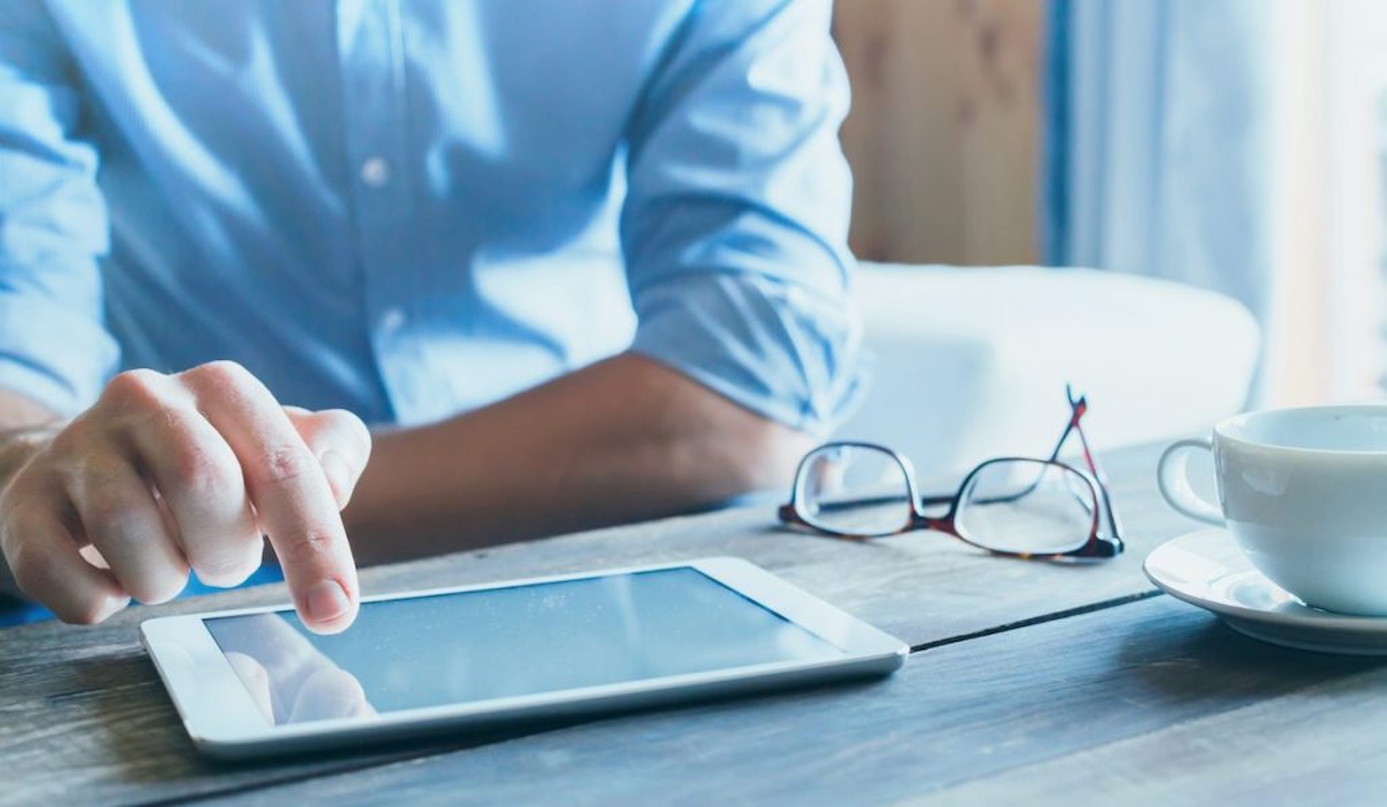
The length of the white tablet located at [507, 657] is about 8in.
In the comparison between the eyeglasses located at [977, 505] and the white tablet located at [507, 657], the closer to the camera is the white tablet.
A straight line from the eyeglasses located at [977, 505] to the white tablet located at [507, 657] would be 10in long.
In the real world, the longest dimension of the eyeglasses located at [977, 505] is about 5in.
